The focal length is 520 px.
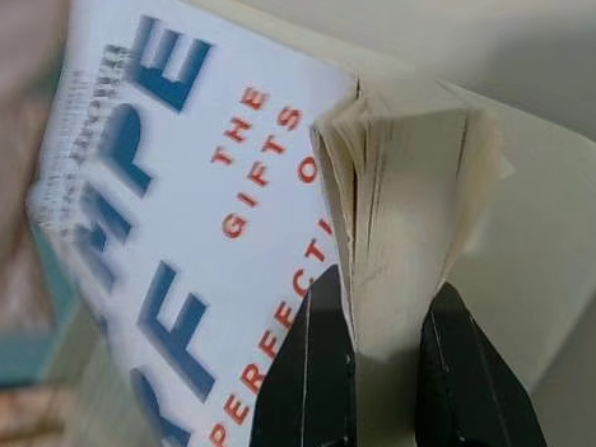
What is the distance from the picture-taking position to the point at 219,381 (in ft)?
0.429

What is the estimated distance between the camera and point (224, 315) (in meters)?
0.131

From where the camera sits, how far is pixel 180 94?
0.495 feet

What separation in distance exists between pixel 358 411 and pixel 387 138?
0.138ft

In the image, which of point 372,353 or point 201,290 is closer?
point 372,353

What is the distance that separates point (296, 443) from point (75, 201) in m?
0.154

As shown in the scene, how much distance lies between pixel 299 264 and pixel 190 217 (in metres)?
0.042

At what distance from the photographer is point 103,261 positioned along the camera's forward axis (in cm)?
17.6

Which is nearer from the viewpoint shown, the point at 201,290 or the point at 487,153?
the point at 487,153

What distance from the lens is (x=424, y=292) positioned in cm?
7.8

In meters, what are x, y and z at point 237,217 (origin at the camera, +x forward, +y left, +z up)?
(0.131, 0.015, 0.002)

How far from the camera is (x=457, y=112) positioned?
0.073m

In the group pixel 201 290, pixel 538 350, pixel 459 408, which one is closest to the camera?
pixel 459 408

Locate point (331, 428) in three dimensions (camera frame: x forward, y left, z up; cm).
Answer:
(6.7, -0.4, -2.6)

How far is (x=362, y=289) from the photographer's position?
0.077 m

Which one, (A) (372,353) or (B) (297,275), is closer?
(A) (372,353)

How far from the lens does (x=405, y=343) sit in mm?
78

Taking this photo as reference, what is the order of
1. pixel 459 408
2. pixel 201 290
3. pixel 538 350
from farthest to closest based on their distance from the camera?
pixel 201 290 → pixel 538 350 → pixel 459 408

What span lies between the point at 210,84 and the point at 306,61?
0.107 feet

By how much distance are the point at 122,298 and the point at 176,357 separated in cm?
3.3

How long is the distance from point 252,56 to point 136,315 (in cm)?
8.4

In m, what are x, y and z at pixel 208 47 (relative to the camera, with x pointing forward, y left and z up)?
(0.145, 0.025, 0.049)

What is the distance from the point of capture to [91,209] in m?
0.183
